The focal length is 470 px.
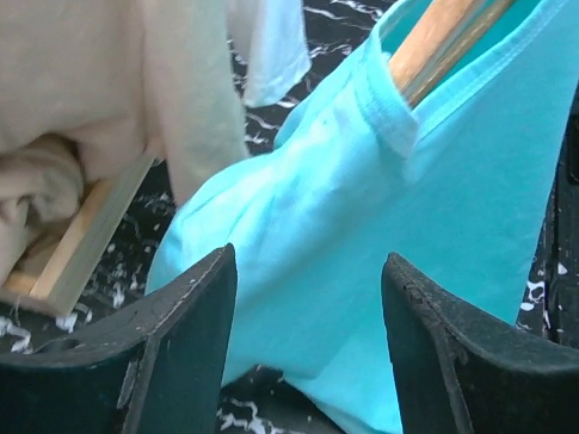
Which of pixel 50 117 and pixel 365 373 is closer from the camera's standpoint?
pixel 50 117

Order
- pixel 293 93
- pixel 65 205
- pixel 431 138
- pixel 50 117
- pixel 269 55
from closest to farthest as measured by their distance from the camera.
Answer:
pixel 431 138, pixel 50 117, pixel 269 55, pixel 65 205, pixel 293 93

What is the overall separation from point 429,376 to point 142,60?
250 mm

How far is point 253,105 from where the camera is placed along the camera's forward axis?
0.379 metres

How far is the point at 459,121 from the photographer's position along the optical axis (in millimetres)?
220

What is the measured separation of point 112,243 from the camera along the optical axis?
1.591 ft

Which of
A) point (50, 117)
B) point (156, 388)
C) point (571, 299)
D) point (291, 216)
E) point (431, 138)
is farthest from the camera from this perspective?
point (571, 299)

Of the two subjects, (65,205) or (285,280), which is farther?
(65,205)

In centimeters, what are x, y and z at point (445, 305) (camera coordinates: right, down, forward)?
(3.3, 1.9, 9.7)

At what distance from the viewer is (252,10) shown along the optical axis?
0.342m

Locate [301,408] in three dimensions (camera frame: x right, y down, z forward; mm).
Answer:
(11, 169, 416)

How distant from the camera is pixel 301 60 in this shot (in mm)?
414

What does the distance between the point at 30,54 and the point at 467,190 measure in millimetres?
269

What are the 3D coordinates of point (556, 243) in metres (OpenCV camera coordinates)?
(0.306, 0.031, 0.519)

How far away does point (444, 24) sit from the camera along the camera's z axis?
0.163 m

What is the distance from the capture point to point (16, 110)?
1.025 feet

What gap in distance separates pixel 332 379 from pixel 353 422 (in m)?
0.048

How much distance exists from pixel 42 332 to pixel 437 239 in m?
0.361

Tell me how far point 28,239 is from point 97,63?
0.188 metres

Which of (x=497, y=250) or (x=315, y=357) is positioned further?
(x=315, y=357)

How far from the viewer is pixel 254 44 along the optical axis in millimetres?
348

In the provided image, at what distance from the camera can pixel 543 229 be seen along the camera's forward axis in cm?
52.4

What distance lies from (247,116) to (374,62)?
0.441m
